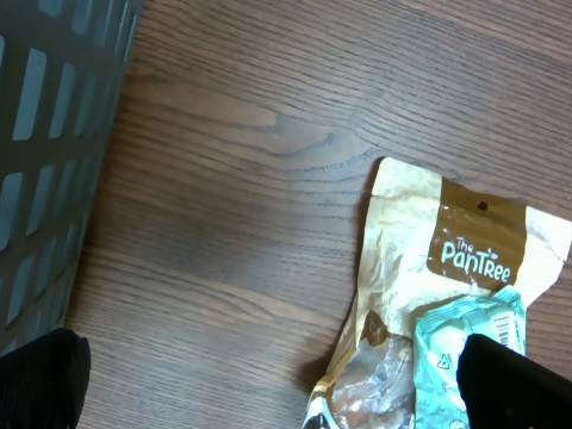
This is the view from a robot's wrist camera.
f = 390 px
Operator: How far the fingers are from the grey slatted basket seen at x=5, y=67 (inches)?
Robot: 3.9 inches.
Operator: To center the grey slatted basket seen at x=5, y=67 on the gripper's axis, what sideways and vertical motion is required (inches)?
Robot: Left 2.6 inches; up 2.5 inches.
